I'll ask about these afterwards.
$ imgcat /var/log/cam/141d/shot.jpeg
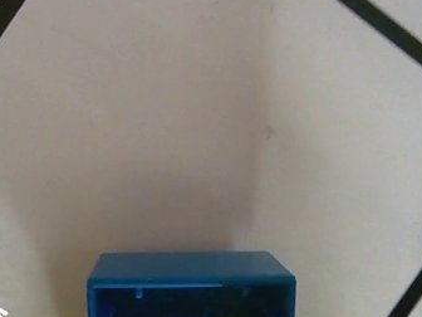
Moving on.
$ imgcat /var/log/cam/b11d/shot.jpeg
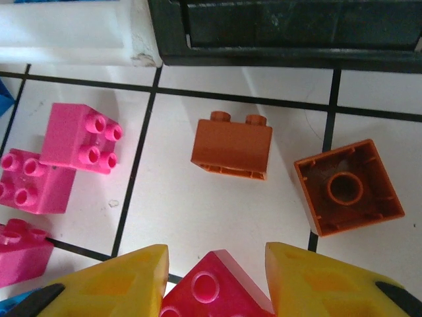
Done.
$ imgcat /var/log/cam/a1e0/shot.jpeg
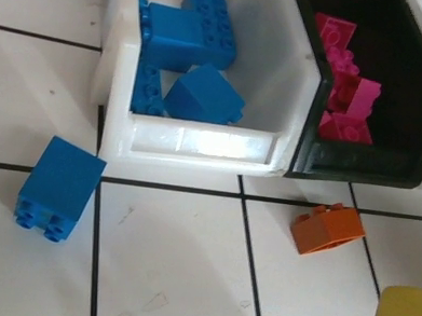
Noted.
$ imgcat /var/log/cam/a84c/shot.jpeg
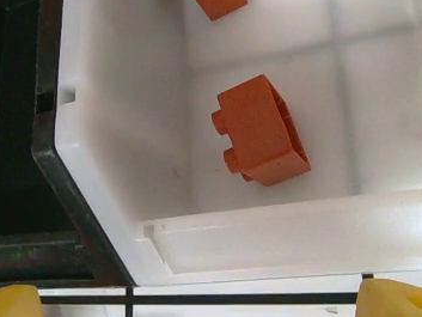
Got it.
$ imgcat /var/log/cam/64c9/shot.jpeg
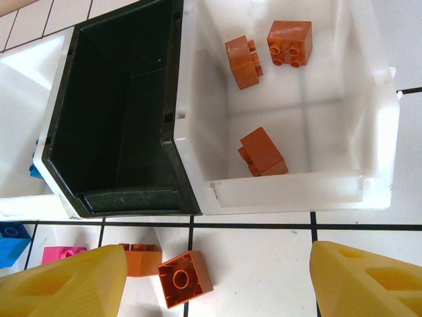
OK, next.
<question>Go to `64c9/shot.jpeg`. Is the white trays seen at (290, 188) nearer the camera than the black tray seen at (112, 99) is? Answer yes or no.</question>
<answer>Yes.</answer>
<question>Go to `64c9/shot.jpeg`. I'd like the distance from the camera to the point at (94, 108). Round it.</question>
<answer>10 in.</answer>
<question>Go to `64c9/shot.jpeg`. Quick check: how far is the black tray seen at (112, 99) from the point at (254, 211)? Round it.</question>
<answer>7 in.</answer>
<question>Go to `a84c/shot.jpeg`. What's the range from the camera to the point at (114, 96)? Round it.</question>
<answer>6 in.</answer>
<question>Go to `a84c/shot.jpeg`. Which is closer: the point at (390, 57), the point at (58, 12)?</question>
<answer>The point at (58, 12).</answer>
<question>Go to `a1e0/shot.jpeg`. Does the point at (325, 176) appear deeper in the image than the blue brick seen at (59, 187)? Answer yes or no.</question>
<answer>Yes.</answer>
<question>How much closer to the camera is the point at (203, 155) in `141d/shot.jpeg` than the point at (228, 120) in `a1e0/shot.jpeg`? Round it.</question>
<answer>7 in.</answer>
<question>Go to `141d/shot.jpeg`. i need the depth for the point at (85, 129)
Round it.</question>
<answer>4 in.</answer>
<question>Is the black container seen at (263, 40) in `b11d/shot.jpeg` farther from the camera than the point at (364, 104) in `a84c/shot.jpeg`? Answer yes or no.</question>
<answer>No.</answer>
